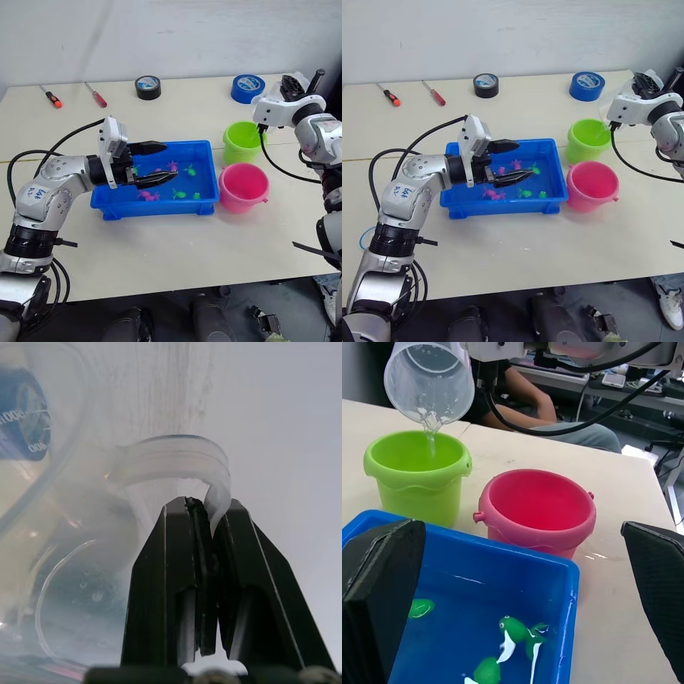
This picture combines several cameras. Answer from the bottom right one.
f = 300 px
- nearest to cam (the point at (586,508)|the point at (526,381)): The point at (586,508)
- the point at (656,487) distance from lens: 502 millimetres
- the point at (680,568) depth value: 69 millimetres
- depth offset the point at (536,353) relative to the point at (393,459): -89 millimetres
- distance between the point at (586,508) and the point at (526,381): 826 millimetres
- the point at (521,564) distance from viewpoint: 238 millimetres
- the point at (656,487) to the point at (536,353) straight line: 349 millimetres
